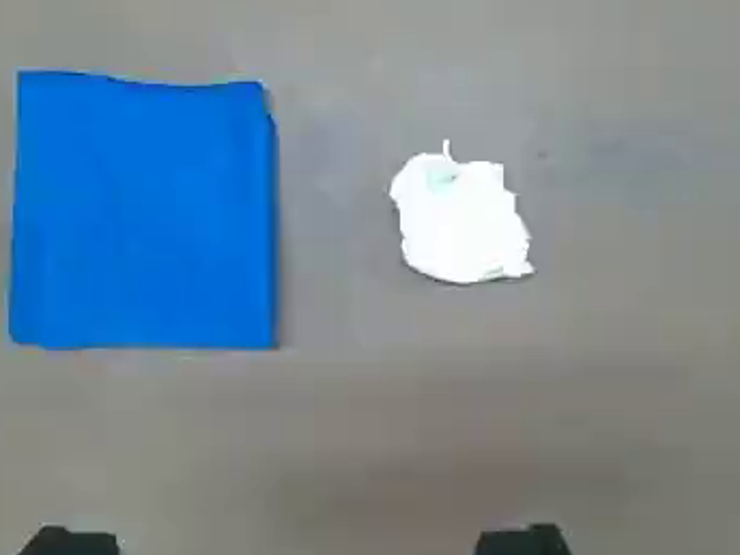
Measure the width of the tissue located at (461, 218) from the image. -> About 82 mm
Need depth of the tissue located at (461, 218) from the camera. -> About 580 mm
